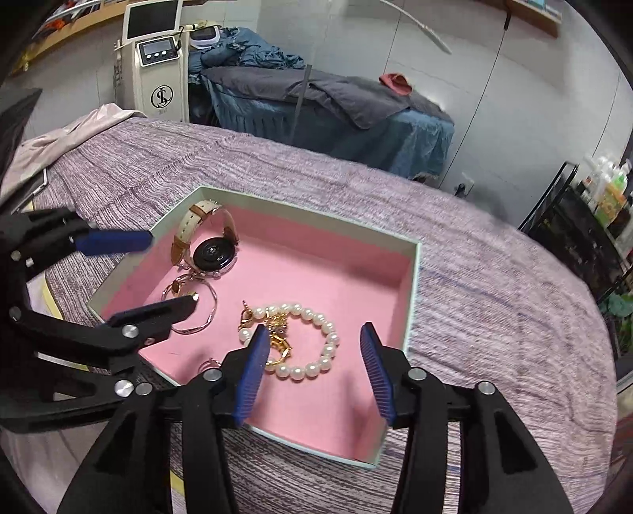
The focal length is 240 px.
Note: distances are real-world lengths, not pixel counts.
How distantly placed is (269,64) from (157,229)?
5.314 ft

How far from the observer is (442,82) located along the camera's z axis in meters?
0.84

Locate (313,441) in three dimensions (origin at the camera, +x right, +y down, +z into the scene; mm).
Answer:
(-2, 107, 120)

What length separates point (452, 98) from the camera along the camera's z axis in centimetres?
85.3

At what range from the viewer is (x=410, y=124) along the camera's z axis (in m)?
0.62

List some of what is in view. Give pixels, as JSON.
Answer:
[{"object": "white cosmetic machine", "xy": [158, 63]}]

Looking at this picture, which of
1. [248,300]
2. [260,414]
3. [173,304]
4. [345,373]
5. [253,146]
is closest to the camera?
[173,304]

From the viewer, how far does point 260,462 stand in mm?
108

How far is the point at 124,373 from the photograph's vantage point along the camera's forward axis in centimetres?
6.6

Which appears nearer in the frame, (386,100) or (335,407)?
(335,407)

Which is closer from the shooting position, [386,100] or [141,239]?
[141,239]

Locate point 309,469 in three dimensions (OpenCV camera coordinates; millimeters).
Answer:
(-4, 122, 107)

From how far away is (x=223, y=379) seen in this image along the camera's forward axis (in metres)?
0.07

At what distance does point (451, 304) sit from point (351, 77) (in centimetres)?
86.4

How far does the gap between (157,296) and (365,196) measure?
25.2 centimetres

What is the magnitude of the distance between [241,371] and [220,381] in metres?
0.01

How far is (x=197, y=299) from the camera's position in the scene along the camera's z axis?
0.18m

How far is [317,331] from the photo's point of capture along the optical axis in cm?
17.1
